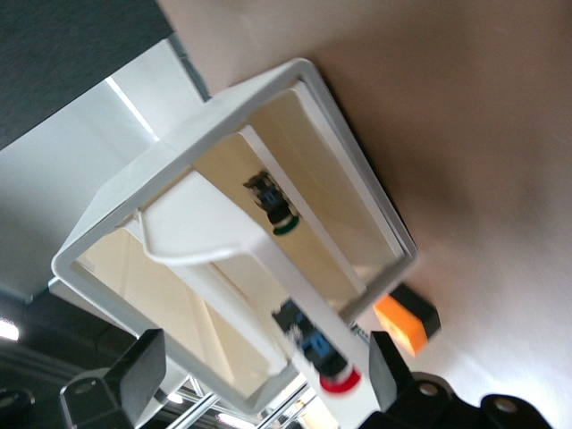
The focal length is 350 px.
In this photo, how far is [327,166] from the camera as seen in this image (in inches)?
16.48

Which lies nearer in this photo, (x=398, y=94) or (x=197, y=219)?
(x=197, y=219)

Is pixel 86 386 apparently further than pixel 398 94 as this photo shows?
No

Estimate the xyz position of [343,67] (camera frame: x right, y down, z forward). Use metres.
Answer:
(0.048, -0.132, 0.302)

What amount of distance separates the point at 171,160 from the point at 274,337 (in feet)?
0.78

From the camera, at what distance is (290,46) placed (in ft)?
1.14

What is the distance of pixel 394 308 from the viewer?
21.91 inches

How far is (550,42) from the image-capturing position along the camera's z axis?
6.21 inches

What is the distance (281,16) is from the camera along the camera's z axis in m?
0.33

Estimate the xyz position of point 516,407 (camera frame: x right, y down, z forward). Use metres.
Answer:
(0.062, 0.052, 0.094)

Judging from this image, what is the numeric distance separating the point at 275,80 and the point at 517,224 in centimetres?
22.9

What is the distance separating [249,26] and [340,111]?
15.2 cm

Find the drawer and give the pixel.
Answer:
[98,250]

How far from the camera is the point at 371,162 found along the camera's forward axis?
0.38m

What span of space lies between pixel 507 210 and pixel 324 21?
0.20 m

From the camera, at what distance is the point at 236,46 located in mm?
465

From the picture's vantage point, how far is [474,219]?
0.29 m

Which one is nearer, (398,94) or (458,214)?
(398,94)
